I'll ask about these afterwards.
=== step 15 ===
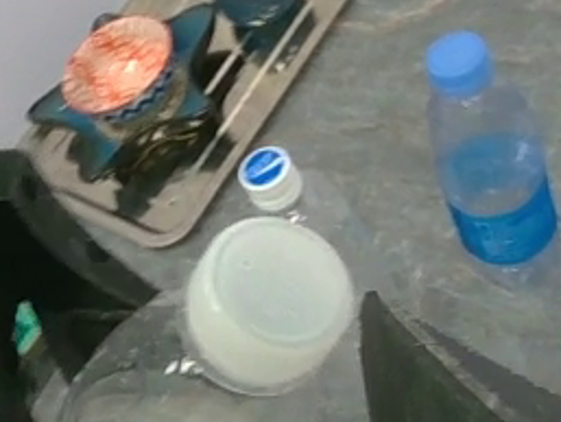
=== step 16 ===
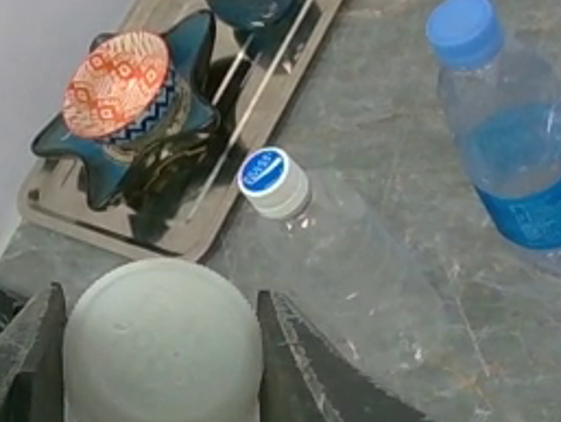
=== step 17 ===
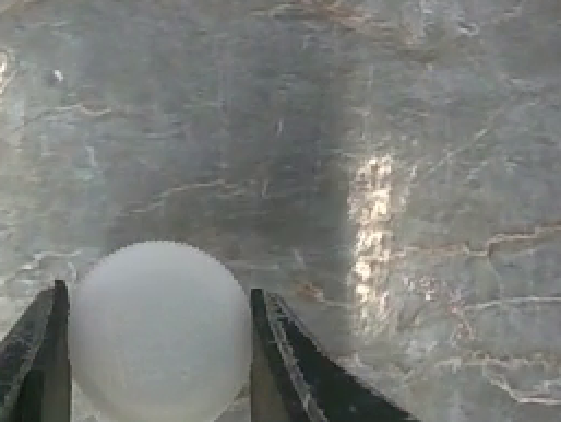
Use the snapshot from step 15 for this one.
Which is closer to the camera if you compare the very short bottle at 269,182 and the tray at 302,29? The very short bottle
